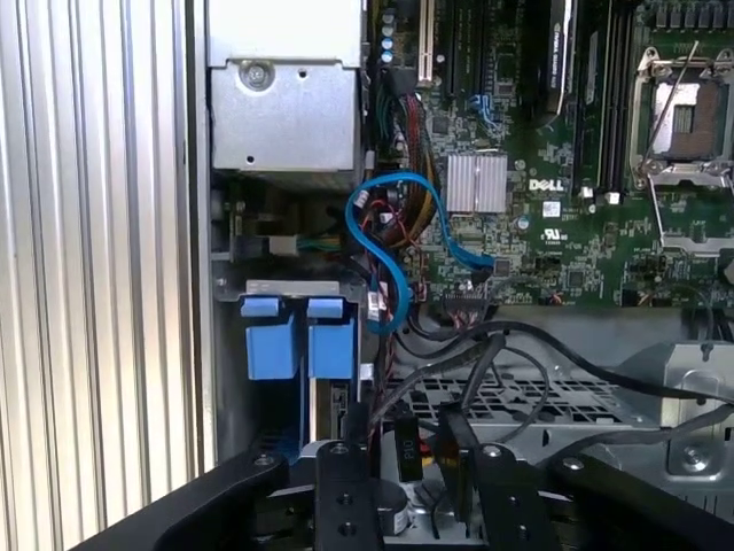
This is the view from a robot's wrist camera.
measured depth of pixel (502, 521): 86 mm
measured depth of pixel (634, 404): 303 mm
measured depth of pixel (28, 260): 361 mm
measured depth of pixel (577, 331): 368 mm
measured depth of pixel (170, 256): 366 mm
measured depth of pixel (709, 484): 285 mm
pixel (248, 68) depth value: 194 mm
